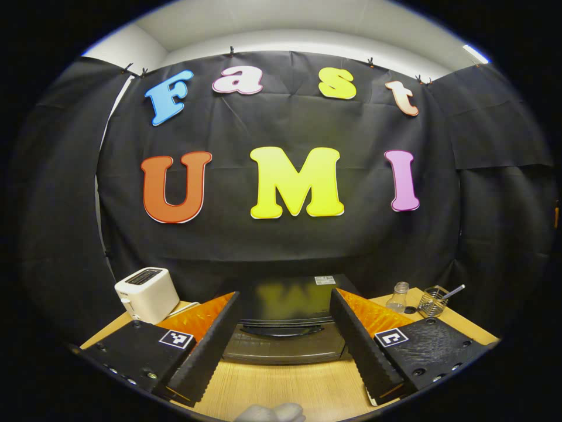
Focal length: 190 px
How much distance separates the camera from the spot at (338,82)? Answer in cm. 70.5 cm
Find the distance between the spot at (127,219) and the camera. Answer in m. 0.590 m
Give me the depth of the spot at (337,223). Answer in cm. 68.6 cm
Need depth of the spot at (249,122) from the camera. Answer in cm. 69.7 cm
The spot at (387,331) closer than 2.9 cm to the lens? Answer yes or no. No
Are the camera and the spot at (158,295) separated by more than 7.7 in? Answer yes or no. Yes
